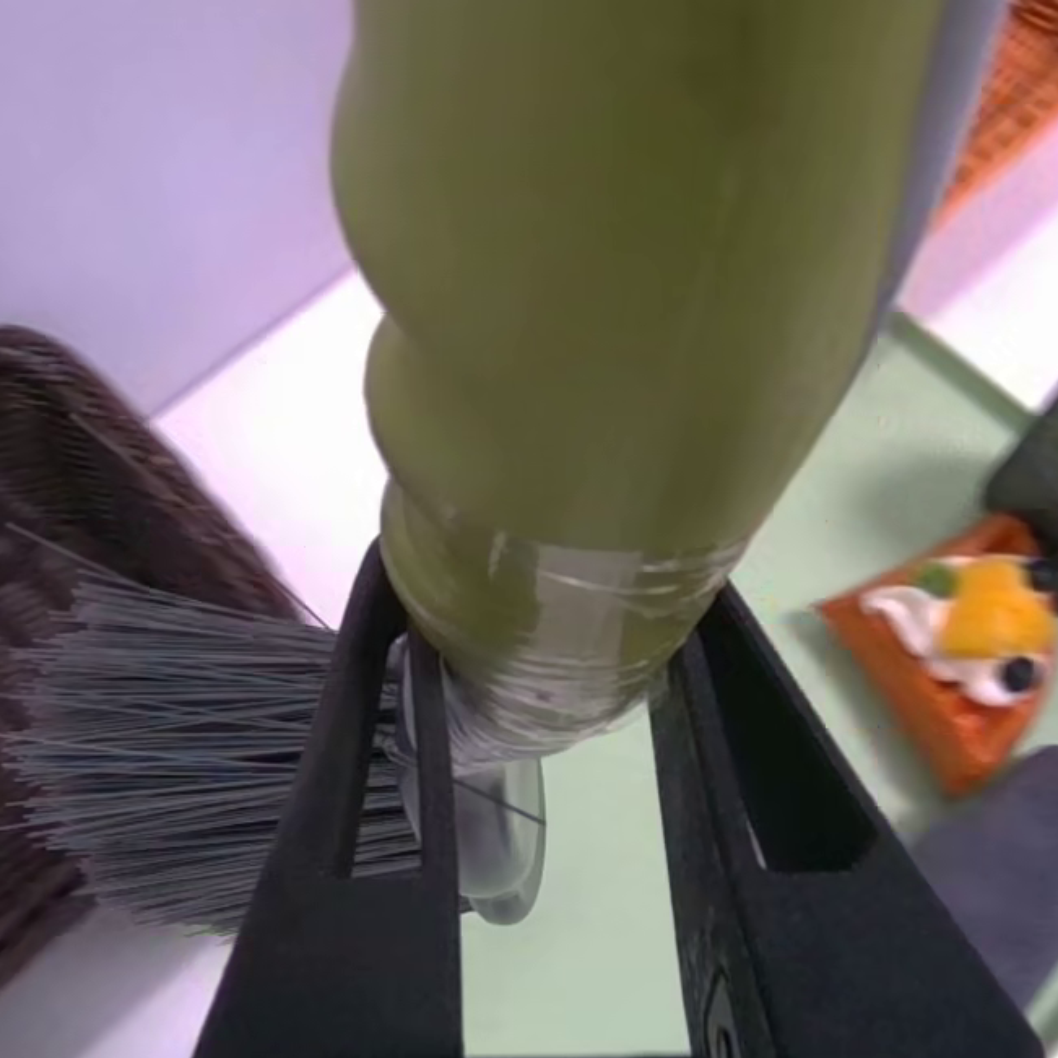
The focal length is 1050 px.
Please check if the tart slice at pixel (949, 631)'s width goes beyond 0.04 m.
Yes

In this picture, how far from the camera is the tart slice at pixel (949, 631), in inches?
Roughly 14.3 in

